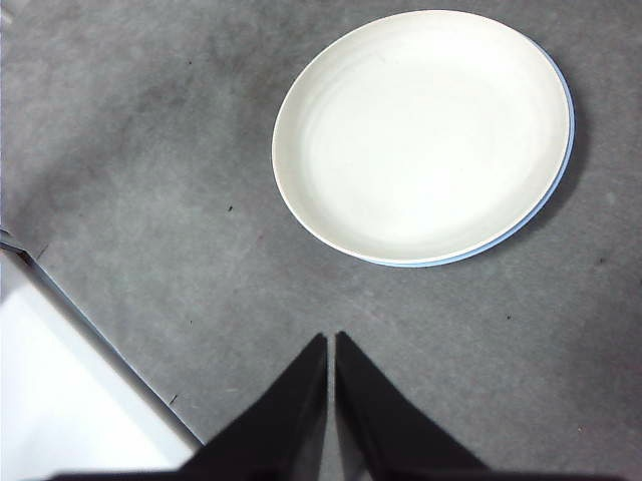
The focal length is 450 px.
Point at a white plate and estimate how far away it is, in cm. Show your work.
Position in the image: (421, 135)
Edge pixels: (273, 138), (573, 138)
Apparent span = 573 - 273 = 300 px
Physical span ≈ 21.0 cm
Distance = focal length × physical span / apparent span = 450 × 21.0 / 300 = 31.5 cm
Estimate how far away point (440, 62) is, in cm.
35.4
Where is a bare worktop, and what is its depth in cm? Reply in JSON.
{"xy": [140, 180], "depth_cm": 43.3}
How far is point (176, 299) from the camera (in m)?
0.375
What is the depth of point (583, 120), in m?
0.311
